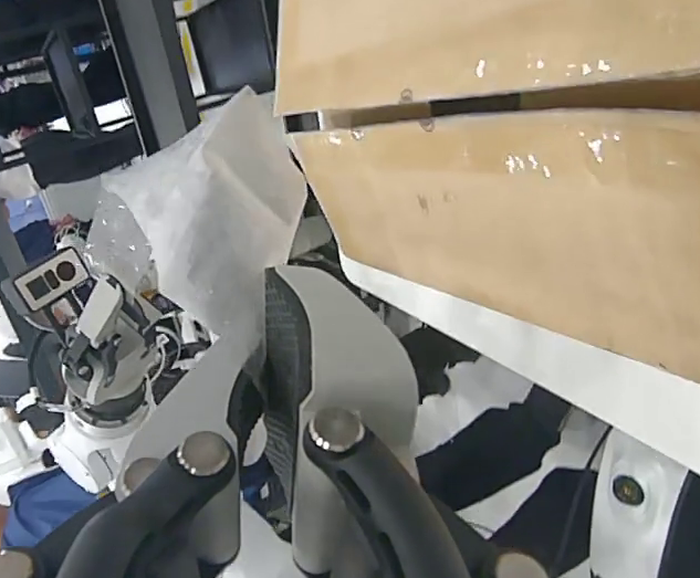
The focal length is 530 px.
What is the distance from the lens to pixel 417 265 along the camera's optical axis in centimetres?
37.9

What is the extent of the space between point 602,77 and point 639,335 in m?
0.12

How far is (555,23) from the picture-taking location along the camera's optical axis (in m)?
0.20

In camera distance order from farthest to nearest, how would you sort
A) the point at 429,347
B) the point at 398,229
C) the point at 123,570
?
the point at 429,347 > the point at 398,229 > the point at 123,570

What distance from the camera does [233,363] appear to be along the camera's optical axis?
0.10 metres

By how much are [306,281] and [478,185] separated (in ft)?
0.61

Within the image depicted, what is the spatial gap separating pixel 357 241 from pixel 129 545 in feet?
1.23

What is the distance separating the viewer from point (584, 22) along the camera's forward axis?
19.7 cm

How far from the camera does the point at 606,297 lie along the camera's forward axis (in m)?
0.25

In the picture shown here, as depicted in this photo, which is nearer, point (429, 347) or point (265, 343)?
point (265, 343)

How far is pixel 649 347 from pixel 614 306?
2.4cm

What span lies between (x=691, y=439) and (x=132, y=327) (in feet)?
1.43

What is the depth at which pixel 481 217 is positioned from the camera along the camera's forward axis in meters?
0.29

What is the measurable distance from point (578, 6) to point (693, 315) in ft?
0.42

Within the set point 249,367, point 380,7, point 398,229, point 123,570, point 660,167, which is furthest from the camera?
point 398,229

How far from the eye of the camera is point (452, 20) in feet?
0.79

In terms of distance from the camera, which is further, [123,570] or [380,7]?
[380,7]

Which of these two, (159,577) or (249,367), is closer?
(159,577)

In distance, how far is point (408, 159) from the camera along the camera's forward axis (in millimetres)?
313

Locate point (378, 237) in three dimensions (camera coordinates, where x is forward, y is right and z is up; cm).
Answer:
(40.2, 2.0, 3.6)

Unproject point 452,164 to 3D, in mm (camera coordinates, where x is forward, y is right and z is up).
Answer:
(285, 53, 64)

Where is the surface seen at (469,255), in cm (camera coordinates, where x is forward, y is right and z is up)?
(32.1, 6.9, 1.7)

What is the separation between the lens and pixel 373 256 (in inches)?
16.91
